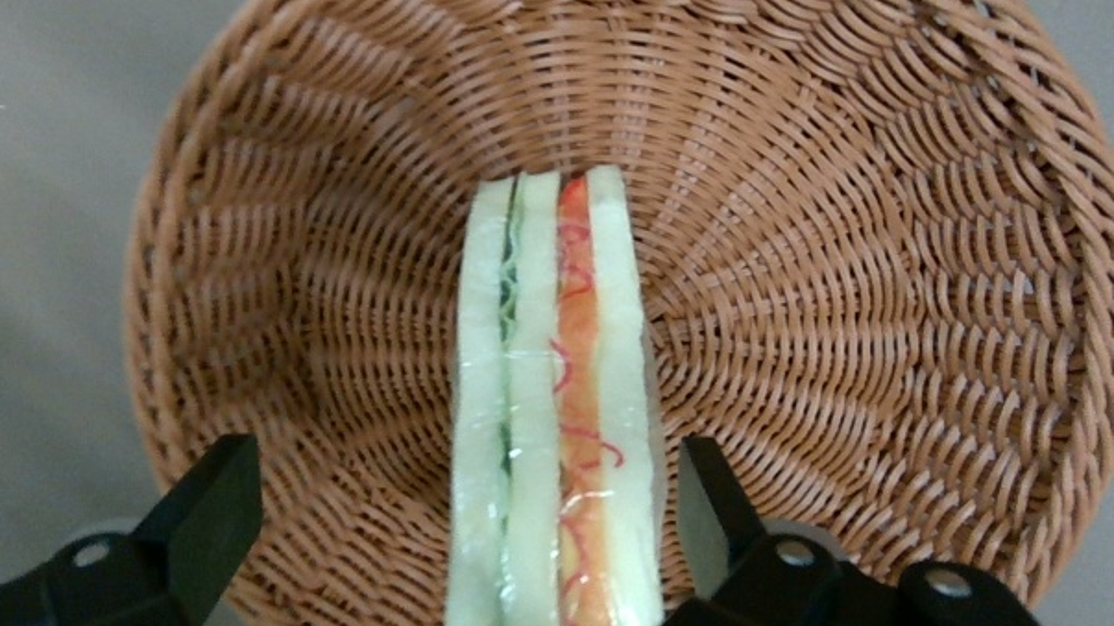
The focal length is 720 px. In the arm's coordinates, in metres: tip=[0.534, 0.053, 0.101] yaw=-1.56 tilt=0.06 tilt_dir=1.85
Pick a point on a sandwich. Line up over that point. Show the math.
Sandwich: at (549, 412)
Where the gripper would land: (485, 404)
Offset right in the picture ≈ 0.016 m
Offset up in the picture ≈ -0.001 m
Picture right, in the arm's axes = (cos(yaw), sin(yaw)) = (cos(-1.56), sin(-1.56)) = (0.011, -1.000)
Picture up, in the arm's axes = (-sin(yaw), cos(yaw)) = (1.000, 0.011)
Move = offset right × picture right + offset up × picture up = 0.016 × (0.011, -1.000) + (-0.001) × (1.000, 0.011) = (-0.001, -0.016) m
New position = tip + move = (0.534, 0.053) + (-0.001, -0.016) = (0.533, 0.037) m
Length of the move = √((-0.001)² + (-0.016)²) = 0.016 m
Lined up already (within 0.02 m)? 0.016 < 0.02, so yes
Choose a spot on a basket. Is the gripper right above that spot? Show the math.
Basket: at (819, 135)
Where the gripper would land: (485, 404)
Offset right in the picture ≈ 0.102 m
Offset up in the picture ≈ 0.065 m
Picture right, in the arm's axes = (cos(yaw), sin(yaw)) = (cos(-1.56), sin(-1.56)) = (0.011, -1.000)
Picture up, in the arm's axes = (-sin(yaw), cos(yaw)) = (1.000, 0.011)
Move = offset right × picture right + offset up × picture up = 0.102 × (0.011, -1.000) + 0.065 × (1.000, 0.011) = (0.066, -0.101) m
New position = tip + move = (0.534, 0.053) + (0.066, -0.101) = (0.600, -0.048) m
Length of the move = √(0.066² + (-0.101)²) = 0.121 m
Lined up (within 0.02 m)? 0.121 ≥ 0.02, so no
